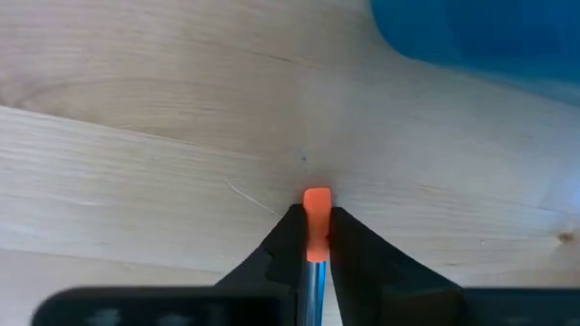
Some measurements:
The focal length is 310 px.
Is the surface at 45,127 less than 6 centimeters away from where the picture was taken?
nope
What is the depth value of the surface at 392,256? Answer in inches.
2.6 inches
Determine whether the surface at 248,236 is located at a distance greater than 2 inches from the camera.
yep
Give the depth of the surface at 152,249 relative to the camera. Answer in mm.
104 millimeters
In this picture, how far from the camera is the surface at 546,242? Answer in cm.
11.9 centimeters
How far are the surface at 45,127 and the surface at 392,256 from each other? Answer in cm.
9.9 centimeters
